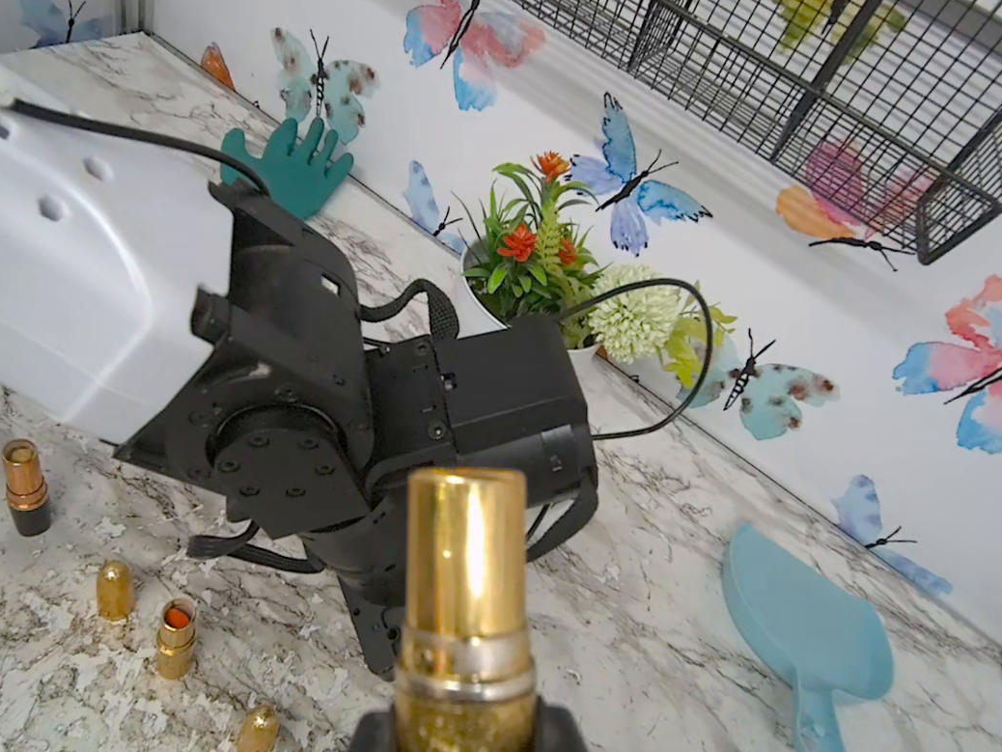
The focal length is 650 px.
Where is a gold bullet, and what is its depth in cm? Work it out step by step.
Pixel: (465, 658)
Endpoints: (395, 717), (533, 719)
Size in pixels = sqrt((533 - 395)^2 + (719 - 717)^2) = 138 px
True size ≈ 1.7 cm
Distance = focal length * true size / size in pixels = 650 * 1.7 / 138 = 8.0 cm
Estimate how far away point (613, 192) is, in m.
0.63
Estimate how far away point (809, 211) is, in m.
0.56
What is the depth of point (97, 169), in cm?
13.8
